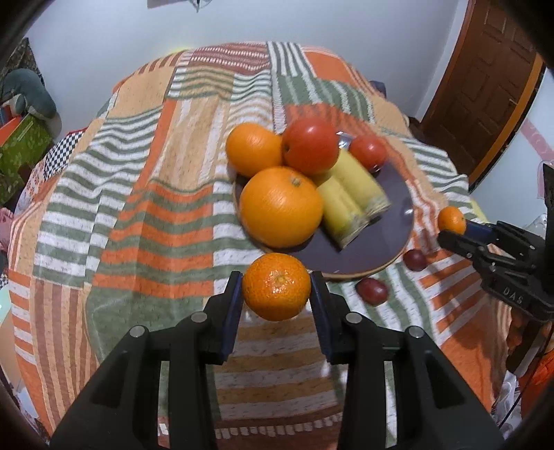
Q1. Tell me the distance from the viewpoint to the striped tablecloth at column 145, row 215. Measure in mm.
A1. Depth: 167 mm.

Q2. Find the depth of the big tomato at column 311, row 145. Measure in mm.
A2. Close to 153 mm.

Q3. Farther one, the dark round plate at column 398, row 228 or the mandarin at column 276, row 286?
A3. The dark round plate is farther.

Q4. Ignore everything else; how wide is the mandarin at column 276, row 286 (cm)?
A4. Probably around 3.6 cm.

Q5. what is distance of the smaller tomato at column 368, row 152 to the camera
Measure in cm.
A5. That's 21.0 cm.

